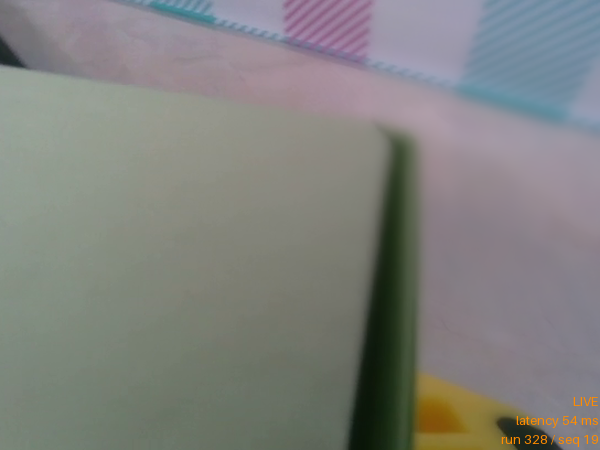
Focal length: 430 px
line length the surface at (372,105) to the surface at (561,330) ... 204 mm
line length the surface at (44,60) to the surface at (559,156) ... 439 mm
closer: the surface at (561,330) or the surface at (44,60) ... the surface at (561,330)
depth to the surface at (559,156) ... 302 mm
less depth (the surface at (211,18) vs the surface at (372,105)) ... the surface at (372,105)
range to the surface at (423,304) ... 236 mm
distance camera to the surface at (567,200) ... 278 mm
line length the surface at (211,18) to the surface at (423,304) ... 372 mm
